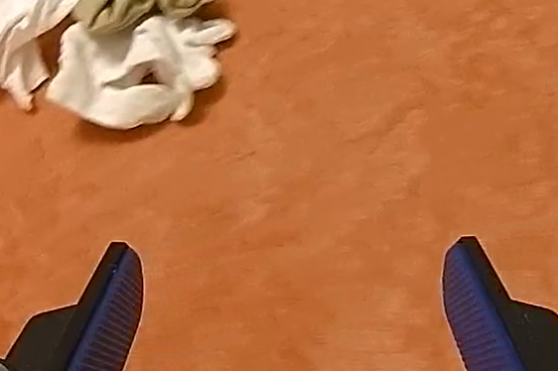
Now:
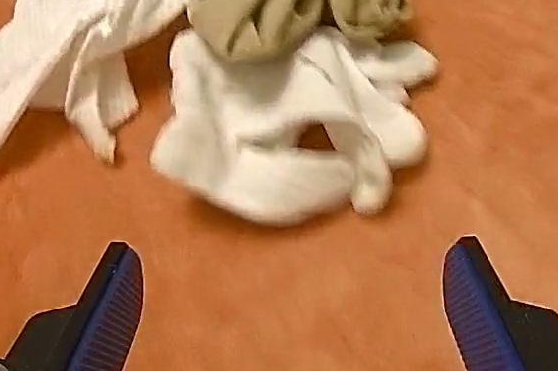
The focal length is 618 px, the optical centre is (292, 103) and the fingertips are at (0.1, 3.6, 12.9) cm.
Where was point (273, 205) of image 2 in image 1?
[121, 119]
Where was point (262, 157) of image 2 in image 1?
[116, 91]
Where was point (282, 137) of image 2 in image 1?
[128, 78]
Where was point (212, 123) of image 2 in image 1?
[85, 72]
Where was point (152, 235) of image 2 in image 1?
[53, 154]
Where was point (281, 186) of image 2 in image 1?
[126, 107]
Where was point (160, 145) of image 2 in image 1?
[51, 86]
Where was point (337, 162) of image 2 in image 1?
[160, 89]
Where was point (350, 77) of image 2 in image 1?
[172, 40]
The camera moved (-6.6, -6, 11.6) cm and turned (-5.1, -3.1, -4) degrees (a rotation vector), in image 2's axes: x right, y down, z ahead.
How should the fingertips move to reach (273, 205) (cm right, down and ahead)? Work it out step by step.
In image 1: (121, 119)
Lens distortion: small
With the camera's turn undone = (121, 119) rotated by (5.1, 3.1, 4) degrees = (157, 53)
Parallax in y = 53 - 205 = -152 px
Pixels from centre = 53 - 103 = -50 px
Depth = (focal length × move down - pixels from centre × move ahead) / parallax = (618 × (-6) - (-50) × 11.6) / (-152) = (-3708 - (-580)) / (-152) = -3128 / (-152) = 20.6 cm
Right of the camera = (x - centre x) × depth / focal length = (273 - 292) × 20.6 / 618 = -0.6 cm
Down from the camera = (y - centre y) × depth / focal length = (205 - 103) × 20.6 / 618 = 3.4 cm
Offset = (right, down, depth) - fingertips = (-0.6, 3.4, 20.6) - (0.1, 3.6, 12.9) = (-0.7, -0.2, 7.7) cm
Between the fingers? no
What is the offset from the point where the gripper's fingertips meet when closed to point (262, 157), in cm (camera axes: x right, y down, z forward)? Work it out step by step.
In image 1: (116, 91)
Lens distortion: small
With the camera's turn undone = (116, 91) rotated by (5.1, 3.1, 4) degrees = (154, 25)
Parallax in y = 25 - 157 = -132 px
Pixels from centre = 25 - 103 = -78 px
Depth = (focal length × move down - pixels from centre × move ahead) / parallax = (618 × (-6) - (-78) × 11.6) / (-132) = (-3708 - (-904.8)) / (-132) = -2803.2 / (-132) = 21.2 cm
Right of the camera = (x - centre x) × depth / focal length = (262 - 292) × 21.2 / 618 = -1.0 cm
Down from the camera = (y - centre y) × depth / focal length = (157 - 103) × 21.2 / 618 = 1.9 cm
Offset = (right, down, depth) - fingertips = (-1.0, 1.9, 21.2) - (0.1, 3.6, 12.9) = (-1.1, -1.7, 8.3) cm
Between the fingers? no
